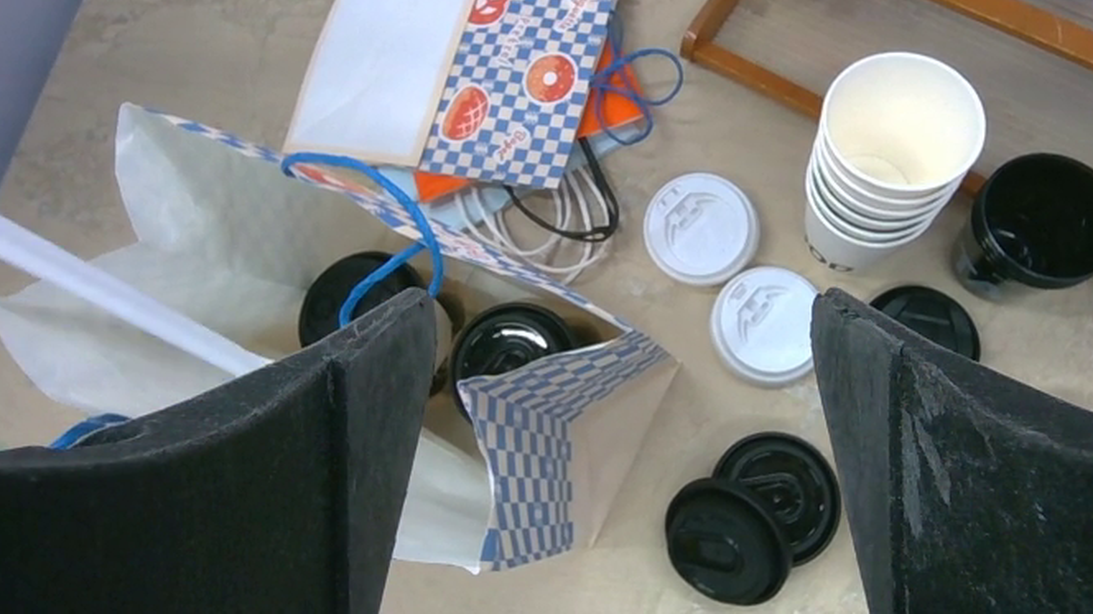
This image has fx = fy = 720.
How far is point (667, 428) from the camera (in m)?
0.541
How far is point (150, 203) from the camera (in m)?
0.350
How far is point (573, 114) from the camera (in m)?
0.600
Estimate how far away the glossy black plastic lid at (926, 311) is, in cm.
50.3
